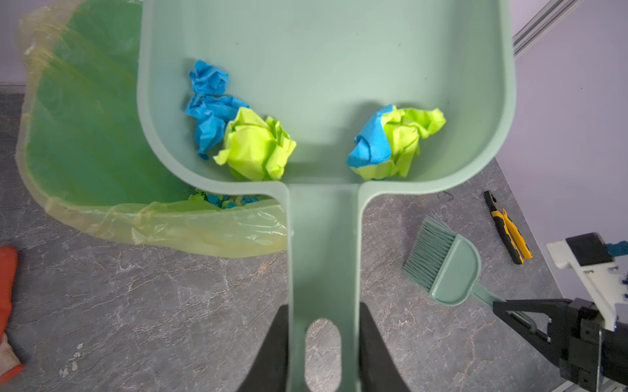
Query: Tell me the distance from the viewpoint to the pale green dustpan seen at [326, 68].
A. 0.060 m
B. 0.116 m
Result: B.
Query: How do the spot at [503, 99] and the spot at [247, 322] compare, which is closer to the camera?
A. the spot at [247, 322]
B. the spot at [503, 99]
Result: B.
Query: Depth to the spot at [565, 114], please.
A. 0.308 m
B. 0.537 m
C. 0.176 m
D. 0.101 m
Result: B.
Query: For this image, determine the depth of the spot at [294, 370].
A. 0.144 m
B. 0.070 m
C. 0.293 m
Result: B.
Query: Which is the more faraway one, the spot at [159, 215] or the spot at [139, 326]?
A. the spot at [139, 326]
B. the spot at [159, 215]
Result: A.
Query: Guess how far the spot at [513, 96] is from the lens.
A. 0.043 m
B. 0.082 m
Result: B.
Query: Give me the direct distance from the pale green dustpan seen at [326, 68] to the spot at [503, 99].
A. 0.115 m
B. 0.078 m
Result: B.
